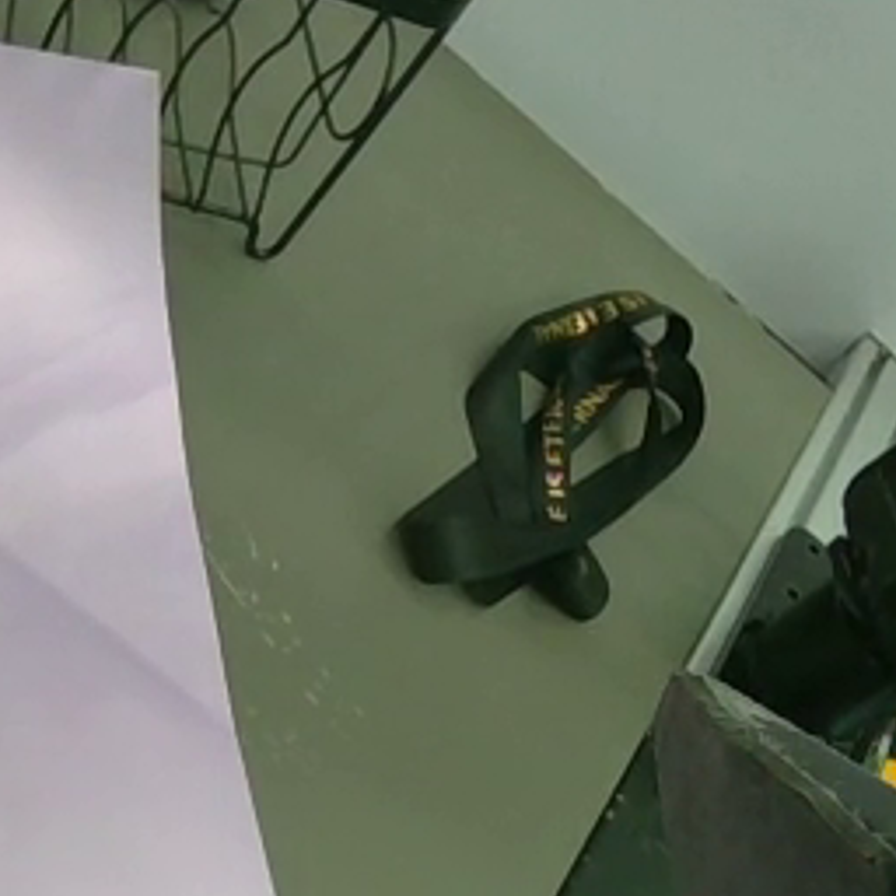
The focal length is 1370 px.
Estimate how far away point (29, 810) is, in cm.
42.1
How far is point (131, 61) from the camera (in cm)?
63.8
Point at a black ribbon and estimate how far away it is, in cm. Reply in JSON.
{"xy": [509, 526], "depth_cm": 57.0}
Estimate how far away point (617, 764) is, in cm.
54.8
